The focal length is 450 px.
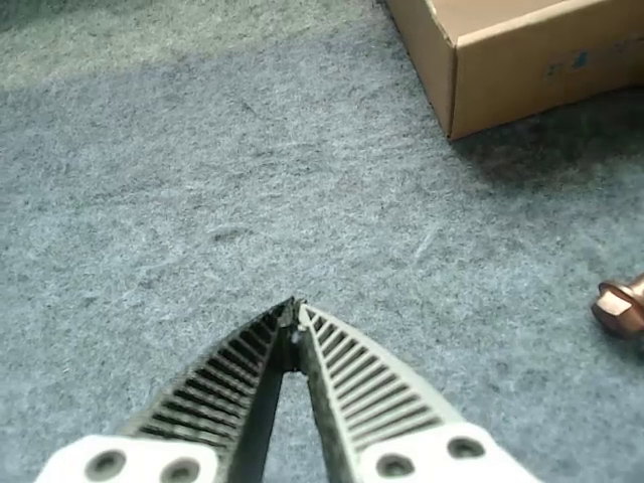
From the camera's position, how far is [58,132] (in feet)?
0.812

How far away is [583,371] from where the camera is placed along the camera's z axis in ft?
0.477

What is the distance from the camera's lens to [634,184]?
16.4cm

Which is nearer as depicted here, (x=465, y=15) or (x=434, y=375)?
(x=434, y=375)

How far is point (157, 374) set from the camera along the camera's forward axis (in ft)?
0.588

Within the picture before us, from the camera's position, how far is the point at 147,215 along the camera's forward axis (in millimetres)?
211

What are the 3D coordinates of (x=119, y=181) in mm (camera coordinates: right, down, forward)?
(-99, -30, 223)

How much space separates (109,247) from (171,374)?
0.071 m

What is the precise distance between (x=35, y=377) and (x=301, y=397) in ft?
0.383

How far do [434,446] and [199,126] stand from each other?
7.55 inches

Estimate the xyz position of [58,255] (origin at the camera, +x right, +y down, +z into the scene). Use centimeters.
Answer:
(-12.4, 0.6, 21.4)

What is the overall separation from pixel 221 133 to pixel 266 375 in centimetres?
14.8

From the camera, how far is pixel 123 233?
0.689 feet

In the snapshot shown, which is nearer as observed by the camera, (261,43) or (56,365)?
(56,365)

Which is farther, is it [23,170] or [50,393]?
[23,170]

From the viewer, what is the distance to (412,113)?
19.9cm

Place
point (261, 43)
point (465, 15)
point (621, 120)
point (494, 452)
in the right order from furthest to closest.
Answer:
point (261, 43)
point (465, 15)
point (621, 120)
point (494, 452)

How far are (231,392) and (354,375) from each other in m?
0.026

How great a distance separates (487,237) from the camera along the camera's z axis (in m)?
0.170

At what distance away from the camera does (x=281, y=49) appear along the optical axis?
23.3 centimetres

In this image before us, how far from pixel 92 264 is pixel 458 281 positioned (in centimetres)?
16.0

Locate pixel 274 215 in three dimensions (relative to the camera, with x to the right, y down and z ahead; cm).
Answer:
(-2.1, -1.1, 19.5)

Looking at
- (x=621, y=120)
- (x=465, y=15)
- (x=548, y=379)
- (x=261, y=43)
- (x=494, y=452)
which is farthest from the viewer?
(x=261, y=43)
